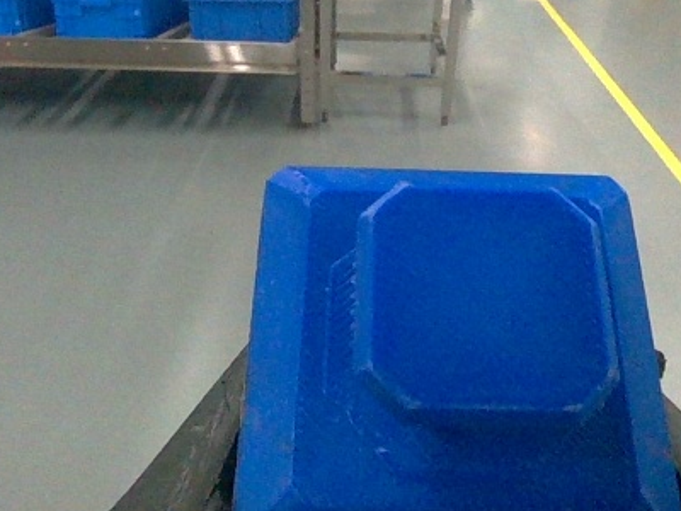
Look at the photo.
**Question:** Any idea how far point (x=203, y=476) is from point (x=526, y=488) in centimetres? Answer in JSON.
**Answer:** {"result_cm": 3.1}

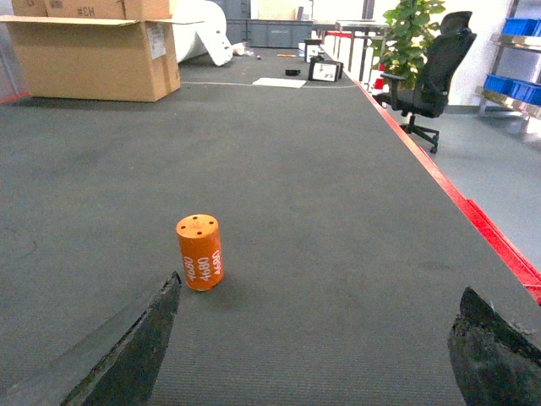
**Question:** Any idea how far point (x=280, y=344) is from the dark grey mat located at (x=279, y=169) in centimetres? Answer in JSON.
**Answer:** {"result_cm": 43.1}

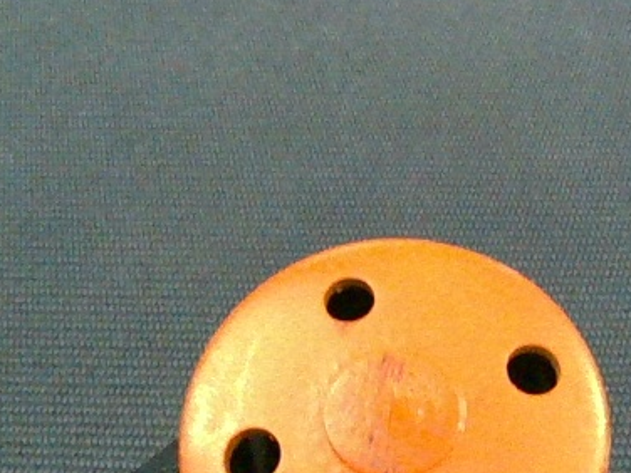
**Question:** Any idea how far the orange cap located at (x=395, y=463) is from point (x=465, y=431) in centimetres? Answer in JSON.
**Answer:** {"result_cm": 0.8}

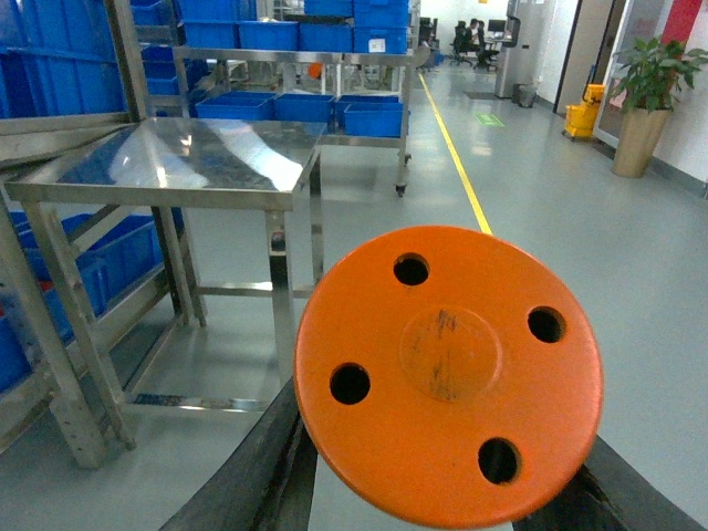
**Question:** Any idea how far point (x=106, y=257) is from the orange cap located at (x=449, y=371) in centimetres? Answer in JSON.
**Answer:** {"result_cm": 148.2}

